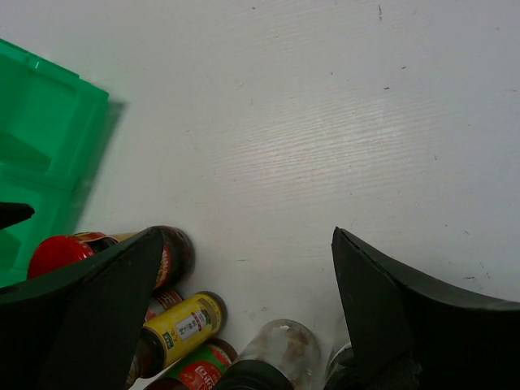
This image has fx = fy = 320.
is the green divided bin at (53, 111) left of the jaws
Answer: yes
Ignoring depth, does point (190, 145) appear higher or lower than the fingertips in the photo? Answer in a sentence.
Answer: Point (190, 145) is higher in the photo.
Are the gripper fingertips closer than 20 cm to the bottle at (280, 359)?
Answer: yes
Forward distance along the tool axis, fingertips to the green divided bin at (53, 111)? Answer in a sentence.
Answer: In the gripper's forward direction, the gap from the tips to the green divided bin at (53, 111) measures 0.261 m.
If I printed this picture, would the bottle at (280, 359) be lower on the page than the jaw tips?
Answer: Yes.
